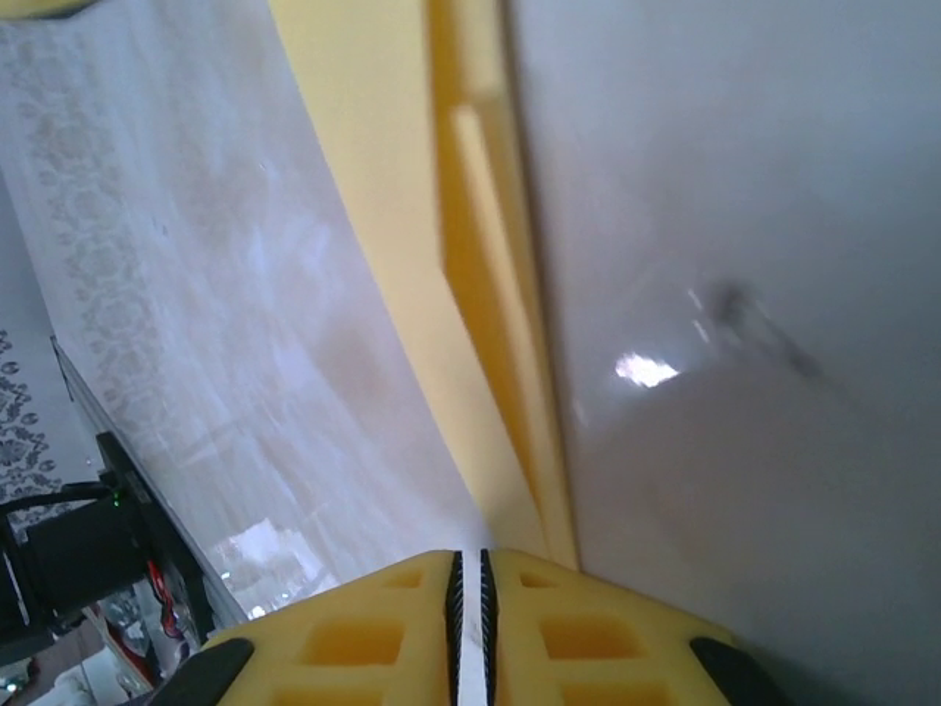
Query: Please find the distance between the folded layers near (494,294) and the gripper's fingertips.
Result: 48 mm
